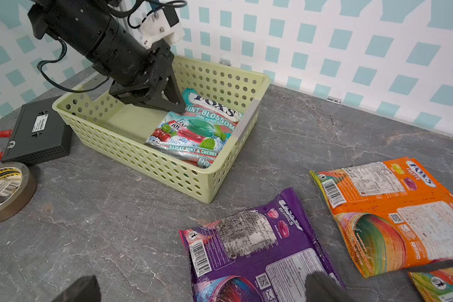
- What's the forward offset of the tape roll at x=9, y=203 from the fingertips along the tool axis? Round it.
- 0.20 m
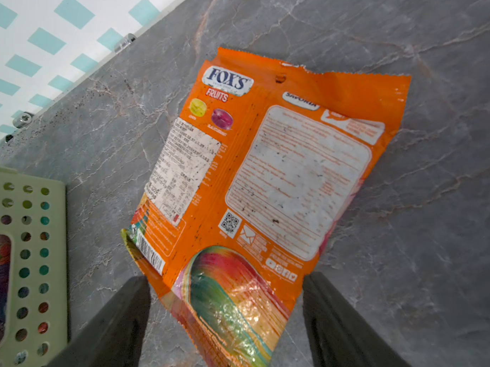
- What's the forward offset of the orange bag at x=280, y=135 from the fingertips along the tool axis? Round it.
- 0.07 m
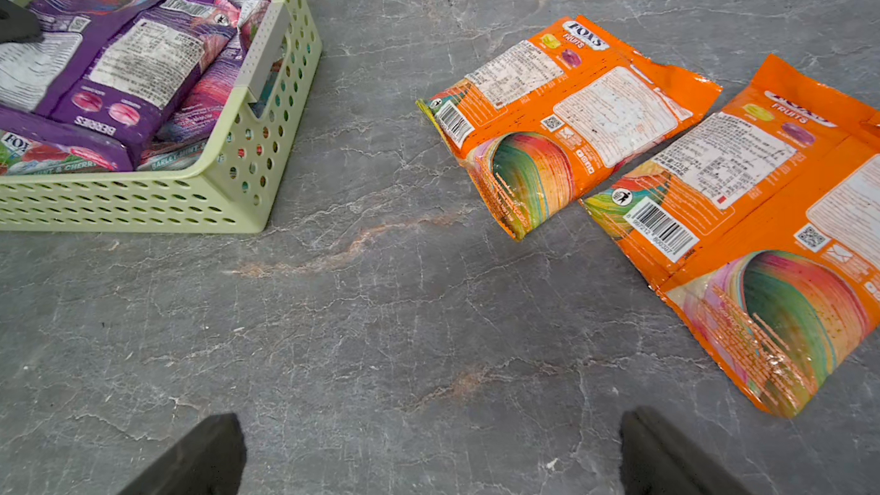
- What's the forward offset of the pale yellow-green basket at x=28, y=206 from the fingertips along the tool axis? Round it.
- 0.21 m
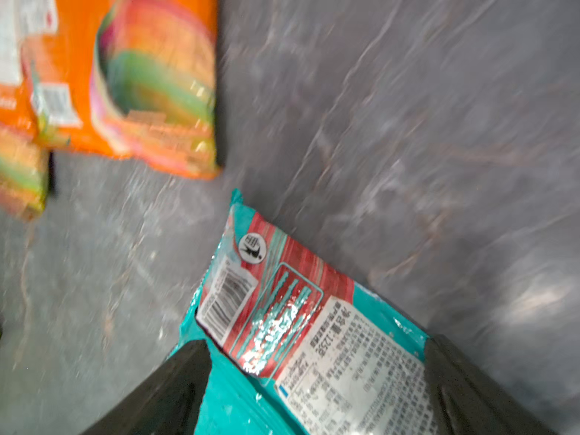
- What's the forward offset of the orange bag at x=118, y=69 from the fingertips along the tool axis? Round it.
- 0.07 m
